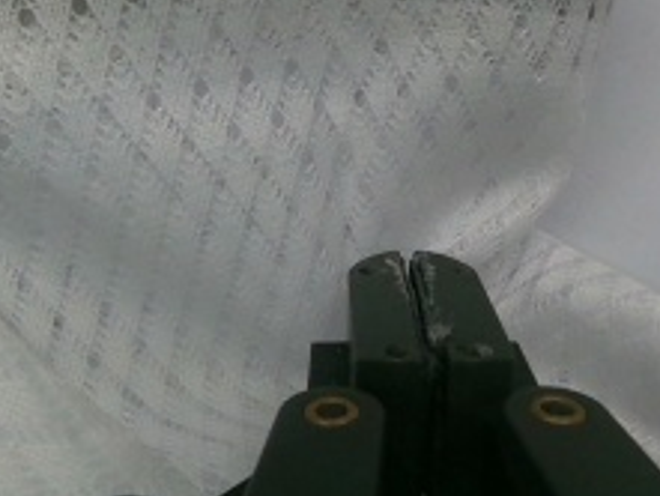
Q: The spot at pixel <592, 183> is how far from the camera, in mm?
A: 118mm.
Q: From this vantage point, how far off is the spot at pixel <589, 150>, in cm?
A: 11.8cm.
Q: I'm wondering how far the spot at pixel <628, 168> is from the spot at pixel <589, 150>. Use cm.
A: 1.0cm.
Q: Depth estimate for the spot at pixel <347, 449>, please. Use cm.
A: 6.5cm.
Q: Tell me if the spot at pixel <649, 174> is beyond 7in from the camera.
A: No.
